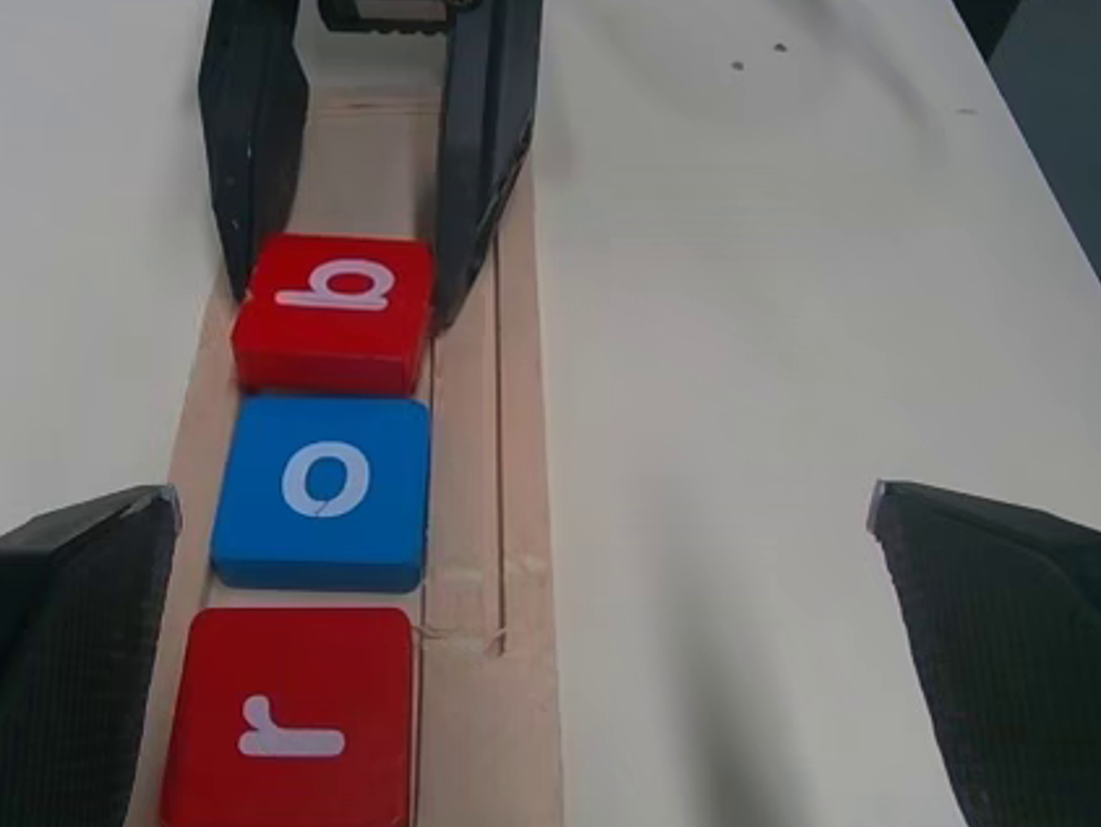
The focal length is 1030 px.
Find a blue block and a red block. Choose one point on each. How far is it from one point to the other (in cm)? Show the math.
Blue block: at (324, 473), depth ≈ 15.6 cm
Red block: at (335, 314), depth ≈ 17.2 cm
Offset in the image plane ≈ 2.6 cm
Depth offset = 17.2 − 15.6 = 1.6 cm
Distance = √(offset in the image plane² + depth offset²) = √(2.6² + 1.6²) = 3.1 cm
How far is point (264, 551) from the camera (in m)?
0.148
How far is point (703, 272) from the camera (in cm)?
19.7
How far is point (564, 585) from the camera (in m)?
0.157
